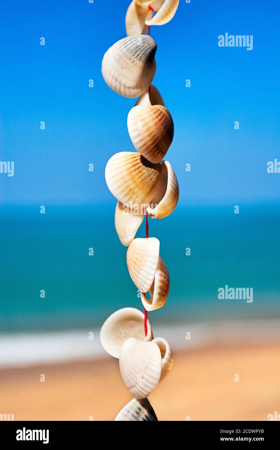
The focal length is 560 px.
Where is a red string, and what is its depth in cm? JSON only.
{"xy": [146, 220], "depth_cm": 29.1}
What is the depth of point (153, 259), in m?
0.27
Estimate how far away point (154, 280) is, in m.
0.28
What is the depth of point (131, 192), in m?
0.28
